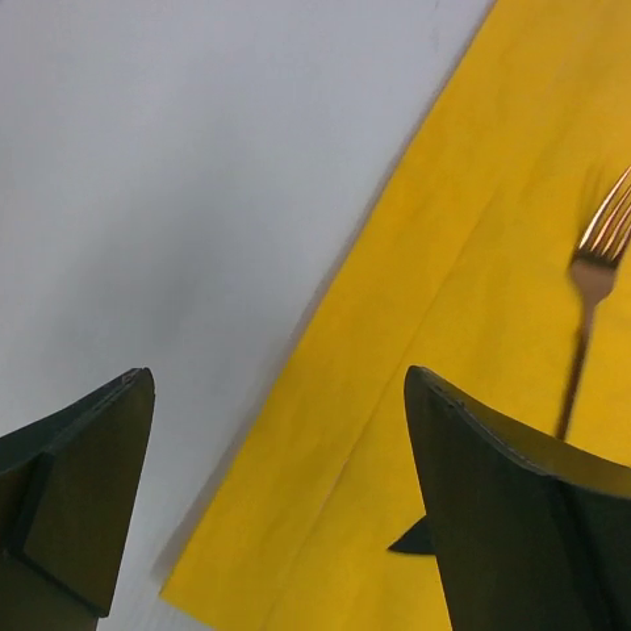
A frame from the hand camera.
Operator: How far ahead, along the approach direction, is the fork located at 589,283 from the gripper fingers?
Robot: 3.1 inches more.
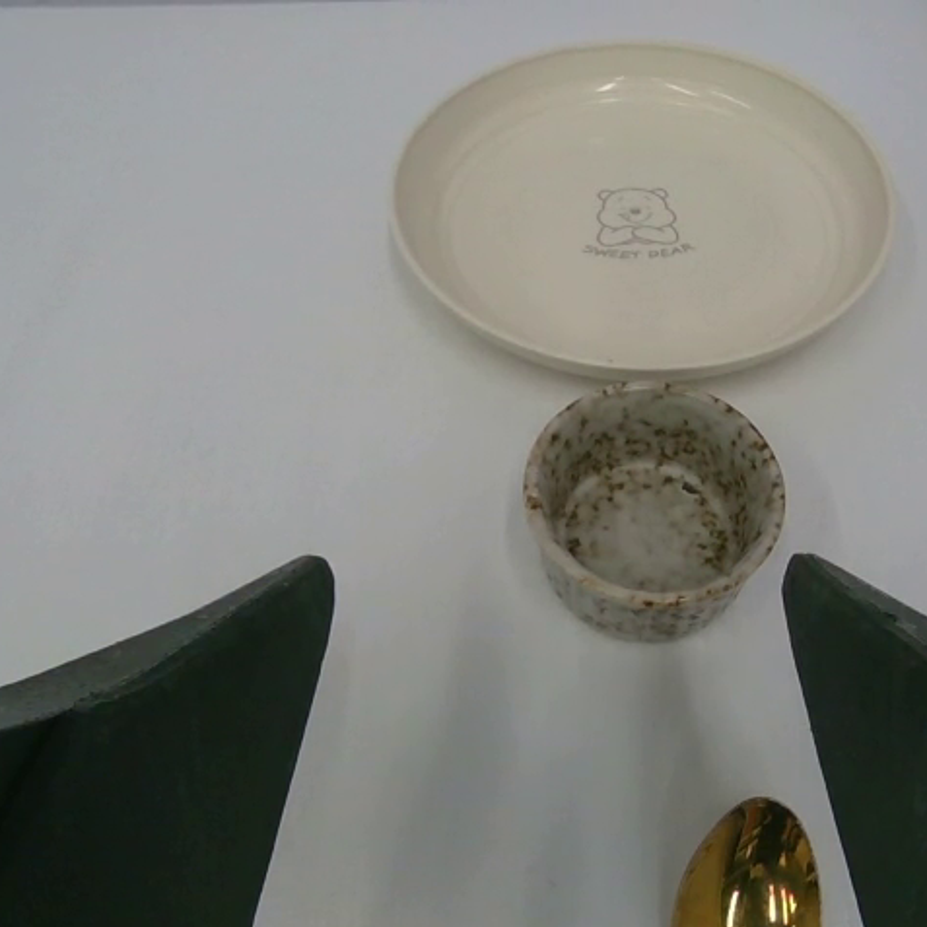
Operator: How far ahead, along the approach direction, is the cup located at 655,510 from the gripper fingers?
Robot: 2.6 inches more.
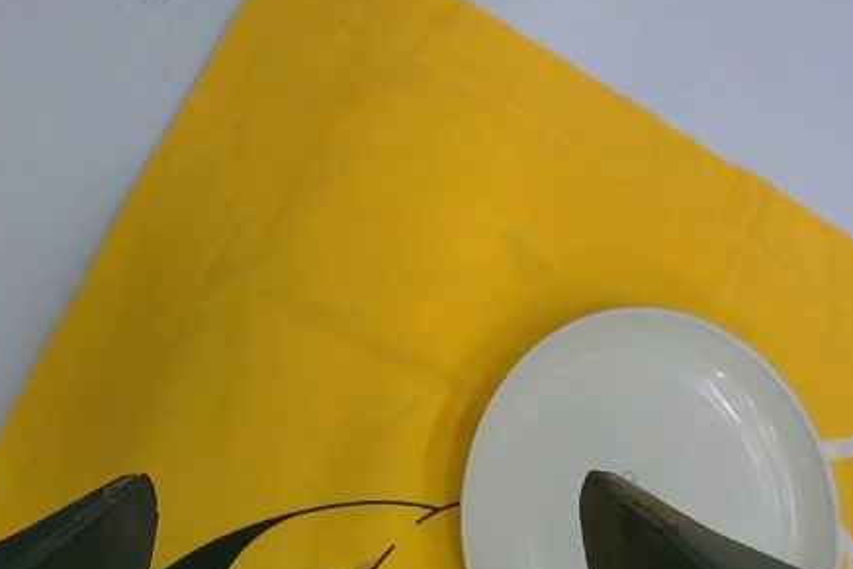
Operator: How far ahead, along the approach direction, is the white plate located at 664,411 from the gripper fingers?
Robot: 6.1 inches more.
